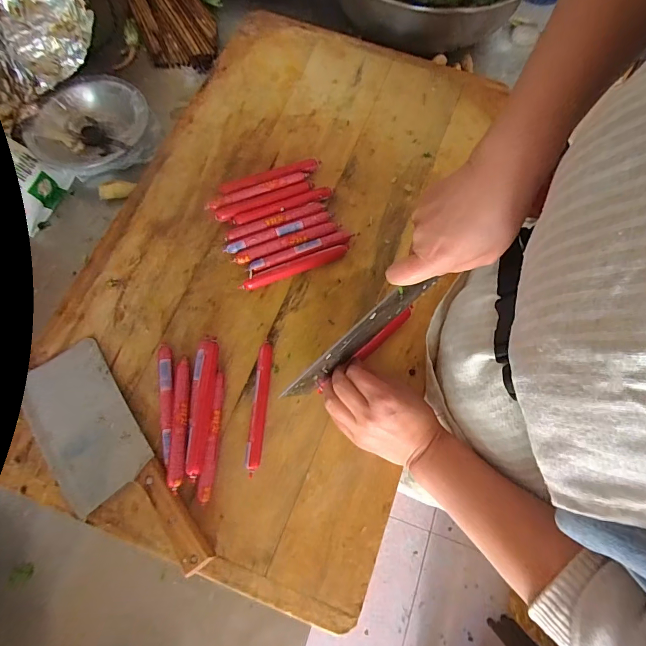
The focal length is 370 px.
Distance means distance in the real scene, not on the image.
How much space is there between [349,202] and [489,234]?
26.4 cm

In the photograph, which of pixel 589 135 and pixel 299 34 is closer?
pixel 589 135

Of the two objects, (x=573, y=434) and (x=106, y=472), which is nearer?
(x=573, y=434)

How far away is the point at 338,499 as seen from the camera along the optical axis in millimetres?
389

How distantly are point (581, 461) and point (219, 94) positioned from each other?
622 mm

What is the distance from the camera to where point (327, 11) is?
29.43 inches

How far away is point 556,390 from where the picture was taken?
0.575 feet

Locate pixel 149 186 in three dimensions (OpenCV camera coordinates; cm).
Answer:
(-23.2, -18.3, 50.1)

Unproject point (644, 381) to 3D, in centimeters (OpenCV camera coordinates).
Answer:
(11.9, 2.2, 13.9)

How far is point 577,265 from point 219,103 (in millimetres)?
548

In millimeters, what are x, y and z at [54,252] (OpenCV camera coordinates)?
(-384, -101, 534)

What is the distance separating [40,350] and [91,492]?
176mm

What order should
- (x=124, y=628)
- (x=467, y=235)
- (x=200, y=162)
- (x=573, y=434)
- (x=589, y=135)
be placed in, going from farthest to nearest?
1. (x=200, y=162)
2. (x=124, y=628)
3. (x=467, y=235)
4. (x=589, y=135)
5. (x=573, y=434)

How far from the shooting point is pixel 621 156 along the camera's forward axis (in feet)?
0.544

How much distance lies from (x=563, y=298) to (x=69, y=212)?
0.642 meters

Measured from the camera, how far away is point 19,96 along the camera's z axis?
0.563 m

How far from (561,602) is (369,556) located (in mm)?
176

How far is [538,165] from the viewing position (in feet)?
0.867

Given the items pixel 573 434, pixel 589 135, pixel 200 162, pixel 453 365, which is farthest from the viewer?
pixel 200 162

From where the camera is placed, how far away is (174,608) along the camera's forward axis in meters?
0.410

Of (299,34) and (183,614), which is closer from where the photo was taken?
(183,614)

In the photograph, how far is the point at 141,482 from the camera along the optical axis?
377 millimetres

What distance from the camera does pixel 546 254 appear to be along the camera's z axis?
201mm
